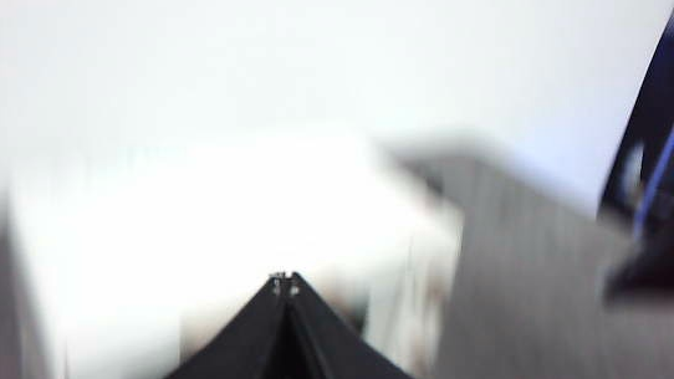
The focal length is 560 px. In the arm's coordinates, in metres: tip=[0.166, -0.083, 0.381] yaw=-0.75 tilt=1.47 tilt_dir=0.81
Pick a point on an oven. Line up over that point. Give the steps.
Oven: pixel (240, 252)
Going straight down, the gripper lands: below the image
Error right in the image ~ -0.019 m
Error up in the image ~ 0.265 m
Image right, in the arm's axes = (cos(yaw), sin(yaw)) = (cos(-0.75), sin(-0.75)) = (0.732, -0.682)
Image up, in the arm's axes = (-sin(yaw), cos(yaw)) = (0.682, 0.732)
Move = error right * image right + error up * image up = -0.019 * (0.732, -0.682) + 0.265 * (0.682, 0.732) = (0.167, 0.207) m
Goal = tip + move = (0.166, -0.083) + (0.167, 0.207) = (0.333, 0.124) m
Distance to move = sqrt(0.167**2 + 0.207**2) = 0.266 m
Lined up to begin with (within 0.02 m)? 0.266 >= 0.02, so no
